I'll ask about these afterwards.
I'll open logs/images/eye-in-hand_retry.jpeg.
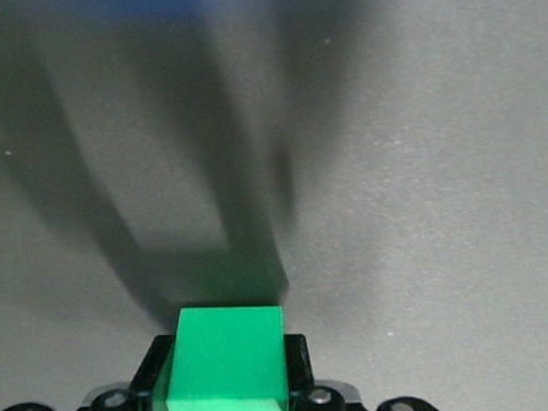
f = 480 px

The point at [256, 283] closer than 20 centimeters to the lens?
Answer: Yes.
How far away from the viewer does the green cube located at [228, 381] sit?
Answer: 13.5 centimeters, roughly.
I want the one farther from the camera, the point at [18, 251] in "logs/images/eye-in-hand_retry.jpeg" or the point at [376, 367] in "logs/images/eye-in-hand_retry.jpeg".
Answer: The point at [376, 367] in "logs/images/eye-in-hand_retry.jpeg" sits farther back.
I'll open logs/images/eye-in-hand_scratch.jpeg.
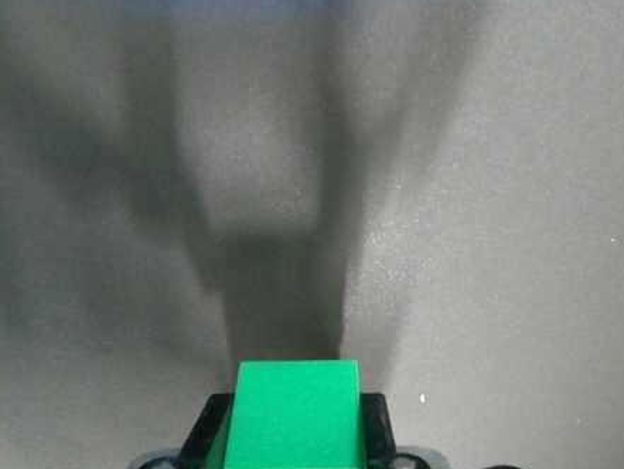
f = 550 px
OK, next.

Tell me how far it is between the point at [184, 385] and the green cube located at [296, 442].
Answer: Straight line: 9.3 centimeters.
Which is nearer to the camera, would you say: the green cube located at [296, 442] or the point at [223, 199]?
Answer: The green cube located at [296, 442] is nearer.
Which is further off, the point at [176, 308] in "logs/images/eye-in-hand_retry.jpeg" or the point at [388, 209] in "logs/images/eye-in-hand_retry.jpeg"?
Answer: That's the point at [176, 308] in "logs/images/eye-in-hand_retry.jpeg".
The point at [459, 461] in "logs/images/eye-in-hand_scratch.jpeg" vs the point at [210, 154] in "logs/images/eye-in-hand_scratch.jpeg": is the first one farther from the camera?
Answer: Yes.
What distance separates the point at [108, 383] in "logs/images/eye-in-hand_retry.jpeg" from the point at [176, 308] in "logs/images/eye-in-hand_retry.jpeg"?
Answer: Approximately 5.5 centimeters.
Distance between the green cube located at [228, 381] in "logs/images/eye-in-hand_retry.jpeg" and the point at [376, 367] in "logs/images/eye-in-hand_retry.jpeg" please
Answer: Roughly 7.4 centimeters.
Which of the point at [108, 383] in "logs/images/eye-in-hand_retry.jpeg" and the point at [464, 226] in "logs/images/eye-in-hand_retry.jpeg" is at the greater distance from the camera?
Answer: My answer is the point at [108, 383] in "logs/images/eye-in-hand_retry.jpeg".
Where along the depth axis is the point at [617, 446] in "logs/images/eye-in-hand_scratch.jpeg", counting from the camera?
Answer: Looks like 24.0 centimeters.
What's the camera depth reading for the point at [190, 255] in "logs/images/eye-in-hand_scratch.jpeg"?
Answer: I'd estimate 18.0 centimeters.
